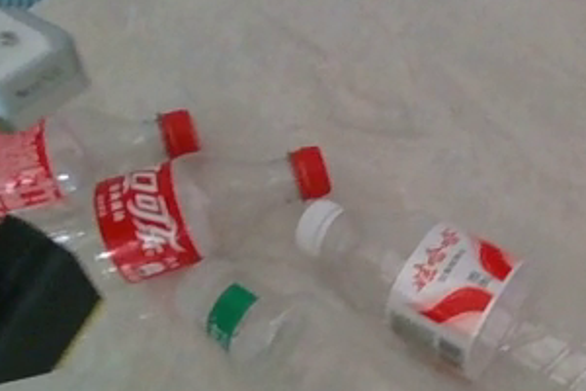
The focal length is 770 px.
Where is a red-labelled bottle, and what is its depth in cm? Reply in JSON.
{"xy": [8, 171], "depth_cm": 44.6}
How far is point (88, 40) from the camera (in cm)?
56.7
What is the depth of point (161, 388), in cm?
42.6
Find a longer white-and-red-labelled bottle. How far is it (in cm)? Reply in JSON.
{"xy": [460, 296], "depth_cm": 36.4}
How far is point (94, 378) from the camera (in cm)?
43.3
